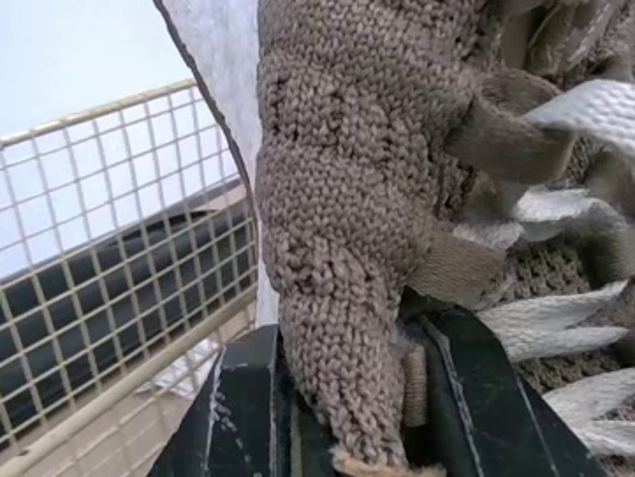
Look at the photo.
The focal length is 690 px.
### Depth ordering question: the spot at 389,442 in front of the spot at 519,317 relative to the camera?
Yes

### Camera distance of the spot at 373,69? Tell me briefly.
About 7.9 cm.

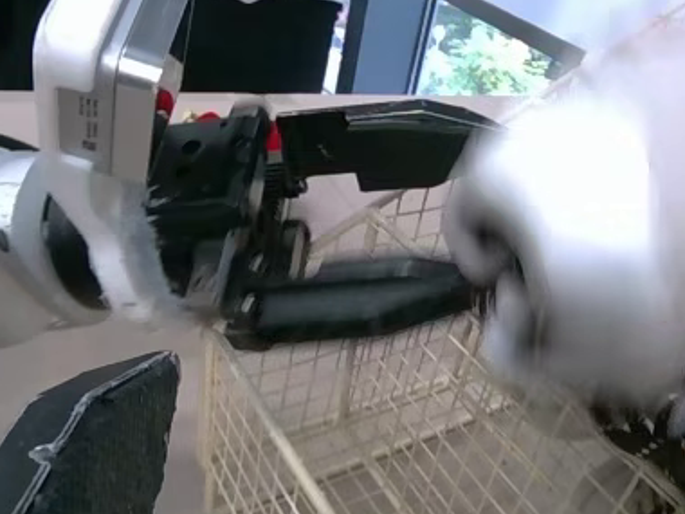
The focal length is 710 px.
### Depth ordering question: the spot at 137,291 in front of the spot at 56,473 relative to the camera?
No

### Camera distance of the spot at 442,110? Tell me briefly.
About 22.3 cm.

